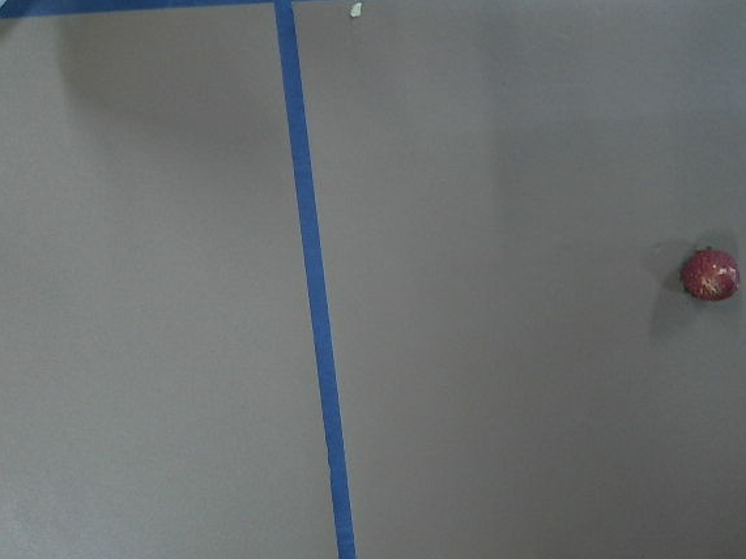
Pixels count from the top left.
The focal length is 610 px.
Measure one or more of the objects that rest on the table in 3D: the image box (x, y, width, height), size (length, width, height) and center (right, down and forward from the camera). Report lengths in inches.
red strawberry: [681, 247, 58, 55], [1.1, 1.0, 1.0], [7.6, -0.1, 13.8] in

